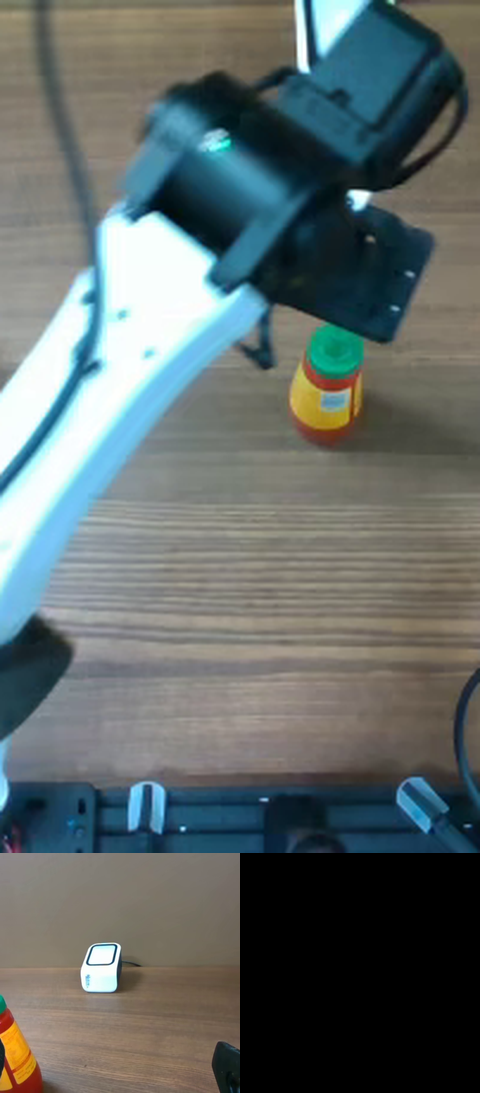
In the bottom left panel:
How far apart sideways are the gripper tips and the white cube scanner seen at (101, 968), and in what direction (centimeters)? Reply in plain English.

Taken left-right from the claw, the white cube scanner seen at (101, 968) is located 1.9 cm to the left.

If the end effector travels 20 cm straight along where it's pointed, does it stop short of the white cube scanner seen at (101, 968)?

yes

